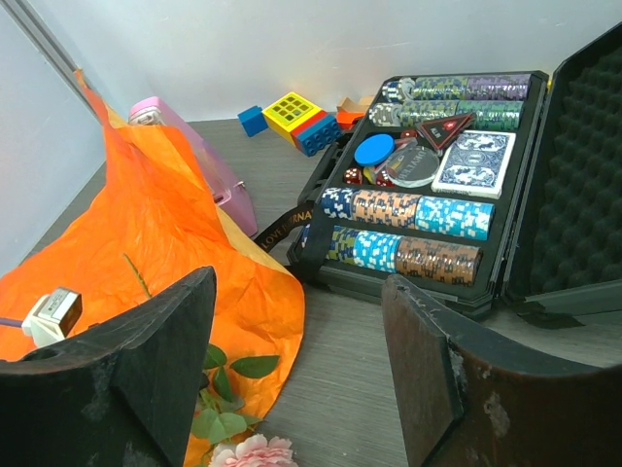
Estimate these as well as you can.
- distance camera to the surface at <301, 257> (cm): 42.3
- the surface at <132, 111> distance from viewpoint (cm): 46.2
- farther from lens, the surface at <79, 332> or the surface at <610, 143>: surface at <79, 332>
